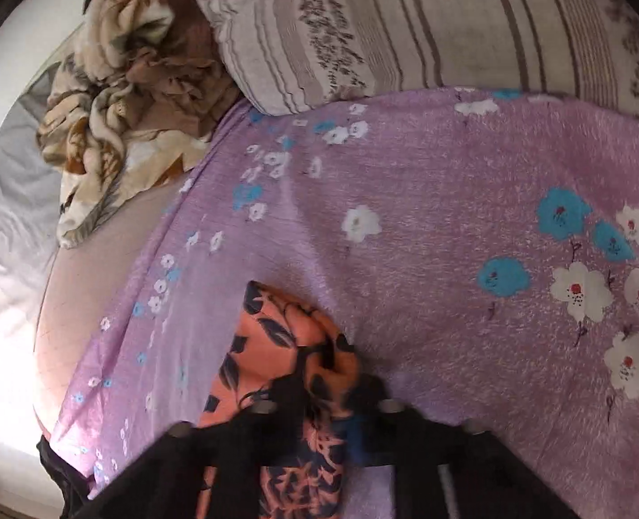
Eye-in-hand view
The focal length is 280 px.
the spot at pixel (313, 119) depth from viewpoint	11.1 inches
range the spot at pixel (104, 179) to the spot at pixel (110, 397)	14.4 inches
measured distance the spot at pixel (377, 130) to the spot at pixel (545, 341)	7.4 inches
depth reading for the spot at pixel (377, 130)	7.9 inches
